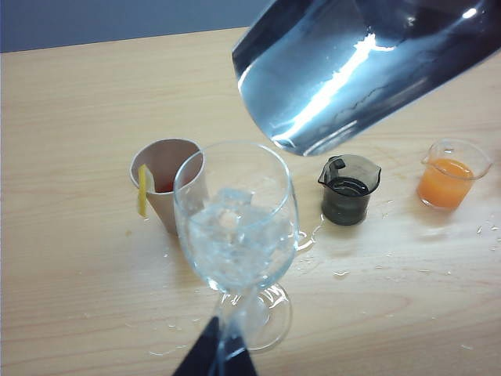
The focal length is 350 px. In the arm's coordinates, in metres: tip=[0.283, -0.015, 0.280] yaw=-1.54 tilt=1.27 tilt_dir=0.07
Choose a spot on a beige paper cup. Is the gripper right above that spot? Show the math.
Beige paper cup: pixel (164, 156)
Where the gripper would land: below the picture
Offset right in the picture ≈ -0.110 m
Offset up in the picture ≈ 0.251 m
Picture right, in the arm's axes = (cos(yaw), sin(yaw)) = (cos(-1.54), sin(-1.54)) = (0.031, -1.000)
Picture up, in the arm's axes = (-sin(yaw), cos(yaw)) = (1.000, 0.031)
Move = offset right · picture right + offset up · picture up = -0.110 · (0.031, -1.000) + 0.251 · (1.000, 0.031) = (0.248, 0.118) m
New position = tip + move = (0.283, -0.015) + (0.248, 0.118) = (0.531, 0.103) m
Distance to move = √(0.248² + 0.118²) = 0.275 m
Lined up (within 0.02 m)? 0.275 ≥ 0.02, so no
